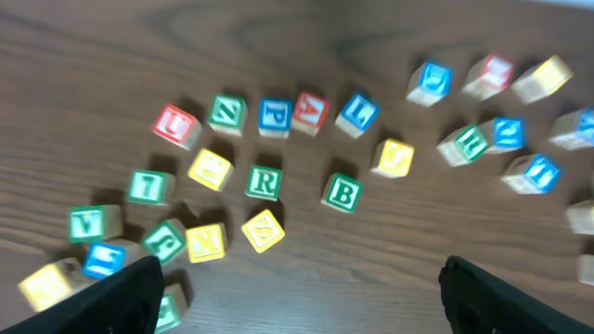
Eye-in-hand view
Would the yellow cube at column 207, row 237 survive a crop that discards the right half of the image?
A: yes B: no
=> A
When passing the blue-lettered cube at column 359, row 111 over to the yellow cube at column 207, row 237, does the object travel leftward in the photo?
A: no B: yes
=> B
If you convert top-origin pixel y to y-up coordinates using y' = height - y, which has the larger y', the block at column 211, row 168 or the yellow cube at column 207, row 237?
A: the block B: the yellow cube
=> A
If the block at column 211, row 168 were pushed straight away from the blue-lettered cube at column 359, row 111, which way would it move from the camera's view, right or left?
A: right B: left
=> B
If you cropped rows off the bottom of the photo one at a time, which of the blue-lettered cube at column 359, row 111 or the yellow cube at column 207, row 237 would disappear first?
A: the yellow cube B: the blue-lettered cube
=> A
